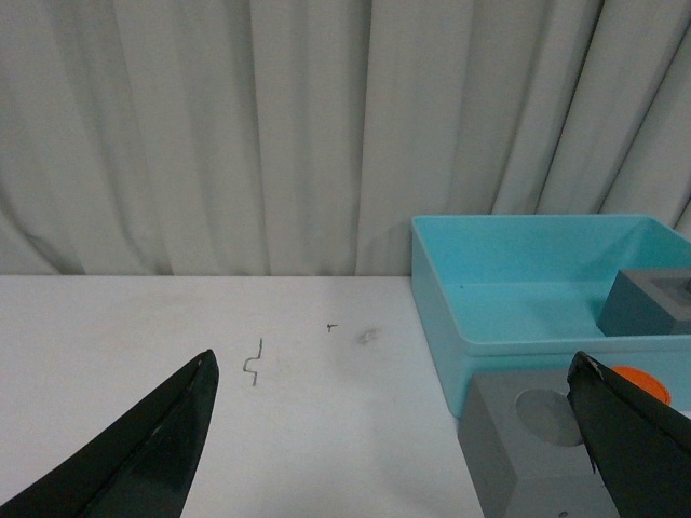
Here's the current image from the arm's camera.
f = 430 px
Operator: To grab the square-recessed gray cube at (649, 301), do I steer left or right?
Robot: right
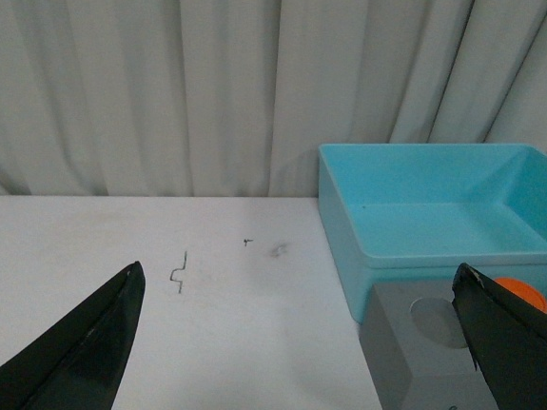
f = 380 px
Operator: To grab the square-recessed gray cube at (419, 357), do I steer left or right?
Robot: right
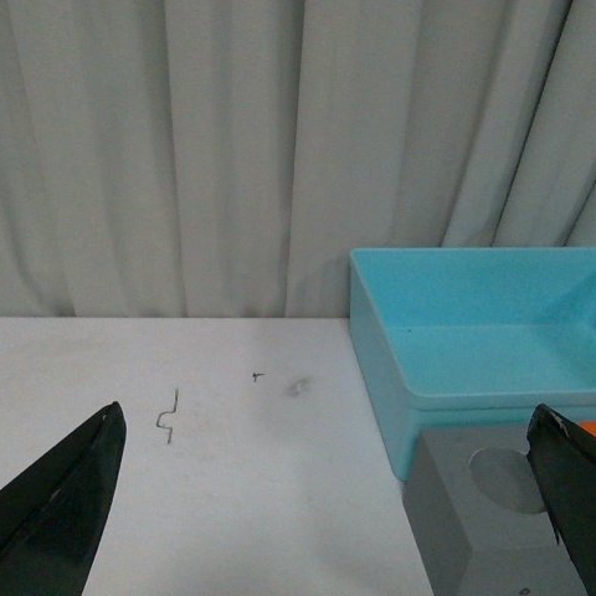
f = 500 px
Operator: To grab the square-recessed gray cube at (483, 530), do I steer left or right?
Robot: right
